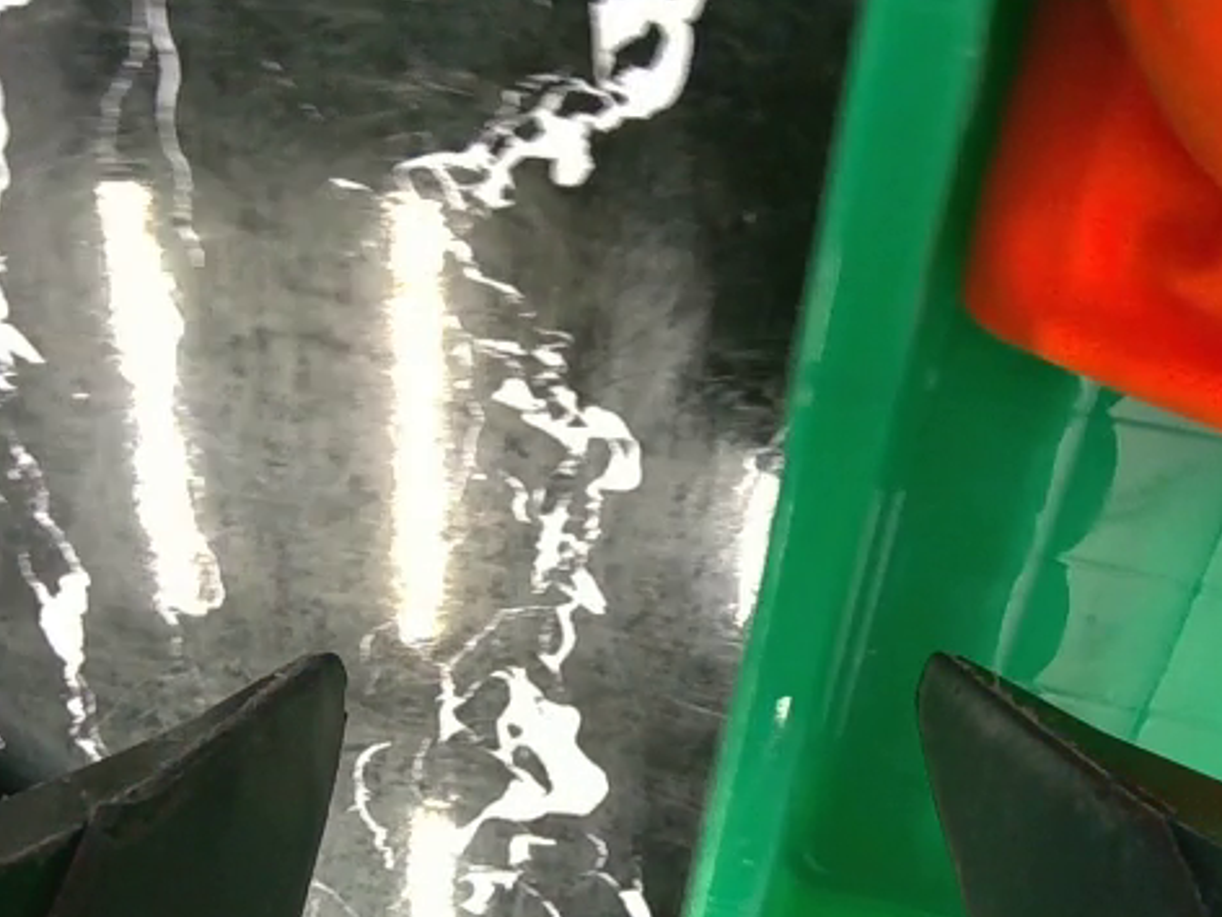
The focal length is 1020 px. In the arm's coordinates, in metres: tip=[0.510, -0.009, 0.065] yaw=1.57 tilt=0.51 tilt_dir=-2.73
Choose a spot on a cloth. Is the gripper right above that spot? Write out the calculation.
Cloth: pixel (1218, 226)
Going straight down, the gripper lands at: (692, 534)
Error right in the picture ≈ 0.076 m
Error up in the picture ≈ 0.062 m
Picture right, in the arm's axes = (cos(yaw), sin(yaw)) = (cos(1.57), sin(1.57)) = (0.001, 1.000)
Picture up, in the arm's axes = (-sin(yaw), cos(yaw)) = (-1.000, 0.001)
Move = error right · picture right + error up · picture up = 0.076 · (0.001, 1.000) + 0.062 · (-1.000, 0.001) = (-0.062, 0.076) m
Goal = tip + move = (0.510, -0.009) + (-0.062, 0.076) = (0.448, 0.067) m
Length of the move = √((-0.062)² + 0.076²) = 0.098 m
Lined up (within 0.02 m)? 0.098 ≥ 0.02, so no
